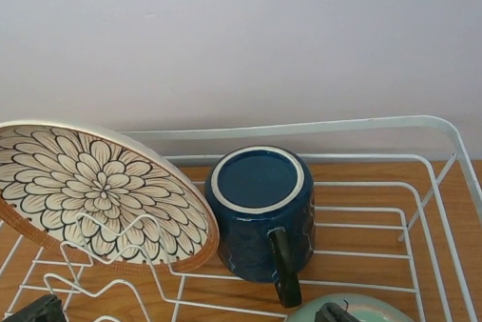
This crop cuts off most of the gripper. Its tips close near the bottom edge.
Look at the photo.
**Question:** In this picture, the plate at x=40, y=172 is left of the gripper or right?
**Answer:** left

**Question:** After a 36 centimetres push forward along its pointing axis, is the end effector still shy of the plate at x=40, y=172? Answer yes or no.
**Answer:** no

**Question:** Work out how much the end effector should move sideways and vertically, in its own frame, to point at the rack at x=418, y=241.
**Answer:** right: 20.7 centimetres, down: 12.6 centimetres

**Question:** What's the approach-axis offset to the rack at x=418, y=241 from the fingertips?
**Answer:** 20.9 centimetres

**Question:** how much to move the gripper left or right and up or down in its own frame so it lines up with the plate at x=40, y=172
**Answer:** left: 12.8 centimetres, down: 6.1 centimetres

